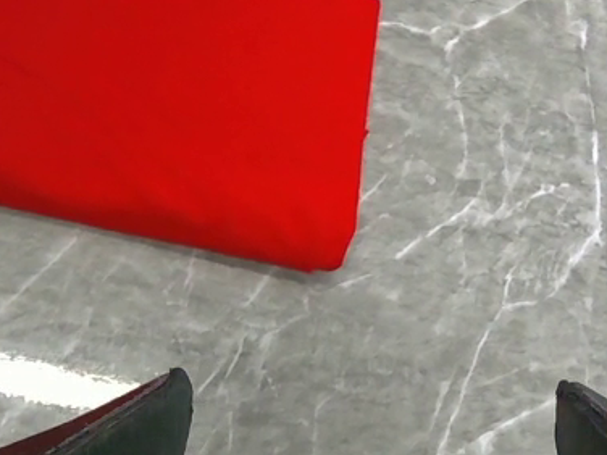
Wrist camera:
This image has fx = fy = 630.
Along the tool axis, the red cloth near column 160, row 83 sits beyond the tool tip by 0.23 meters.
